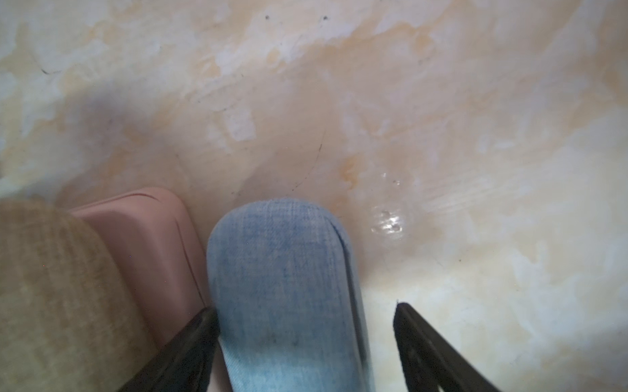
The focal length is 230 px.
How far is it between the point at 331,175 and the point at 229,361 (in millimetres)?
88

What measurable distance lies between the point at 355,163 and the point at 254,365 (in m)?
0.094

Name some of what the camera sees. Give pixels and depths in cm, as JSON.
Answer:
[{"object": "table", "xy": [446, 101], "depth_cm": 10.9}, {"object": "outer blue case", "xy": [281, 275], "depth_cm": 8.9}, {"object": "pink case", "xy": [148, 240], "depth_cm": 8.7}]

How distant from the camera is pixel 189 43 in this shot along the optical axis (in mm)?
100

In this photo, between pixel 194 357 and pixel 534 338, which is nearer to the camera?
pixel 194 357

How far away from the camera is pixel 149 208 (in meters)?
0.091

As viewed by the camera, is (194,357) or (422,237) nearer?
(194,357)

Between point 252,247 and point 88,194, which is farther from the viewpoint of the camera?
point 88,194

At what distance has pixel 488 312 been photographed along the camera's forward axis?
13.2 cm

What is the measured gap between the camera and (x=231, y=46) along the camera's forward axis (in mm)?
101

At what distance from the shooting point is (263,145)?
11.0 centimetres

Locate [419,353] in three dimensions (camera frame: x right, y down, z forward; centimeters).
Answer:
(3.4, 4.8, 7.5)

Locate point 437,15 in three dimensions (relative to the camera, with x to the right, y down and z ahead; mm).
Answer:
(55, -76, 102)

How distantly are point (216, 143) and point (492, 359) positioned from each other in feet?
0.636

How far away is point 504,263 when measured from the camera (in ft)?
0.416

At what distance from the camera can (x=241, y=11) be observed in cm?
9.8

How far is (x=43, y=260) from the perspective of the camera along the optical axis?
0.210ft

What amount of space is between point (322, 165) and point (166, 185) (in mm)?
79
